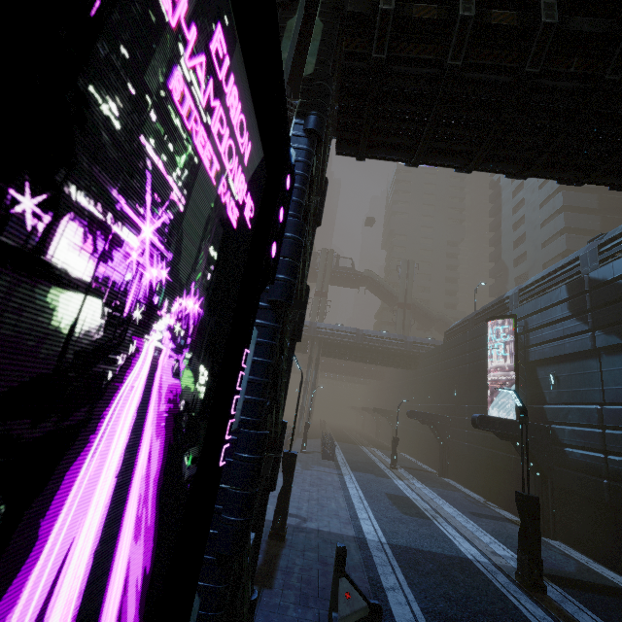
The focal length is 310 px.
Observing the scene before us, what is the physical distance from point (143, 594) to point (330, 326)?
3842cm

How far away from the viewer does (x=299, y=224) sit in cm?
464

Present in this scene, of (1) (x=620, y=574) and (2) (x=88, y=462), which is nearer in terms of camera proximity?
(2) (x=88, y=462)

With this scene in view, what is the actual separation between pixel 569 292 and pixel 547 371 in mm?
4279

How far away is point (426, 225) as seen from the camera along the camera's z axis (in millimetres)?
72125

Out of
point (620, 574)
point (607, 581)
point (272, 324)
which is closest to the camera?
point (272, 324)

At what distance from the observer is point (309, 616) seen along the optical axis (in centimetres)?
636

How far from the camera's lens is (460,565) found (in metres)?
9.91

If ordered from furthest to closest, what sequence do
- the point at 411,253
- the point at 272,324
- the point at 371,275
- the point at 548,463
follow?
the point at 411,253 → the point at 371,275 → the point at 548,463 → the point at 272,324

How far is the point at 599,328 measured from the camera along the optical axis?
13586mm

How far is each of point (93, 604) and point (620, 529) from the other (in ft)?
57.8

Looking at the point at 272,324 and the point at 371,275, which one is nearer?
the point at 272,324

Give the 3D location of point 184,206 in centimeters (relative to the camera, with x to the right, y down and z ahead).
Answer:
(-48, -40, 119)

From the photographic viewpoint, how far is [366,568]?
8.73m

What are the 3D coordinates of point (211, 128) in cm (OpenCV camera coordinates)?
(-42, -77, 131)

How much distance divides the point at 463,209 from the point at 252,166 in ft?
275

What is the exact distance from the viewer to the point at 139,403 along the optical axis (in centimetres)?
108

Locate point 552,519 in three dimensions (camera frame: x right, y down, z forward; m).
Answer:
(11.02, 9.52, 14.20)

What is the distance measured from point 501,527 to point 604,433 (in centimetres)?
632

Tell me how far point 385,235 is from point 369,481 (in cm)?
6766

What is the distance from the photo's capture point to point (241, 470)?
12.0 ft

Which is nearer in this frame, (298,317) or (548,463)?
(298,317)

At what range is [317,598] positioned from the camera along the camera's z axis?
7.00 m
